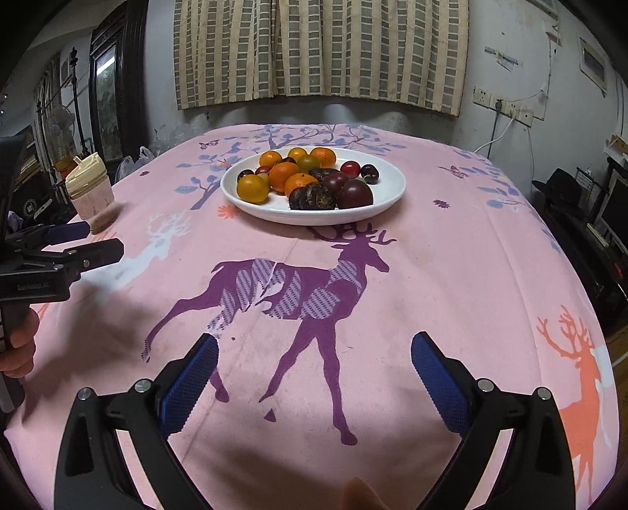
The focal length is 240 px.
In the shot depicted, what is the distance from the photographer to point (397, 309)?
183 millimetres

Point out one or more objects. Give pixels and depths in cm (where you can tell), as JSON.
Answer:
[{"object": "lidded cup", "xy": [92, 192]}, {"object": "white oval plate", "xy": [386, 206], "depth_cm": 24.4}, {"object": "pink deer tablecloth", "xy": [452, 255], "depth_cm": 22.8}]

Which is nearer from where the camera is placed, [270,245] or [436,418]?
[436,418]

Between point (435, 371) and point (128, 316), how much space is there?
24.0cm

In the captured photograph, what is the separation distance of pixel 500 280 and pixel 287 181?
0.27 metres

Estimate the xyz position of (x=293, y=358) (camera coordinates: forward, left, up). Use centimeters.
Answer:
(15.7, 1.5, -6.2)

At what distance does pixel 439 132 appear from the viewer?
0.87 meters

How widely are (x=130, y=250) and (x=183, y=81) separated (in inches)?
49.94

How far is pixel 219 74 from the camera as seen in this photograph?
851 mm

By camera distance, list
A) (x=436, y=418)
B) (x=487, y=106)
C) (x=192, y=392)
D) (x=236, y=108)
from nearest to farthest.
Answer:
(x=192, y=392)
(x=436, y=418)
(x=487, y=106)
(x=236, y=108)

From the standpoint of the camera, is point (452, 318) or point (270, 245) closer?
point (452, 318)

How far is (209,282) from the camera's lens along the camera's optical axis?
0.21 meters

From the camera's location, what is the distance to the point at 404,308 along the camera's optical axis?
184 millimetres

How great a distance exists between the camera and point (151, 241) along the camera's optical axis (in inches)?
10.00

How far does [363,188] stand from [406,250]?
0.08 meters

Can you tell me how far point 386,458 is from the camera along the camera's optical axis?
0.10 m

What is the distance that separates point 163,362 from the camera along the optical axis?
0.478 feet

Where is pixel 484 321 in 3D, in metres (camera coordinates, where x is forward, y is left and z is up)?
(0.168, -0.146, -0.046)
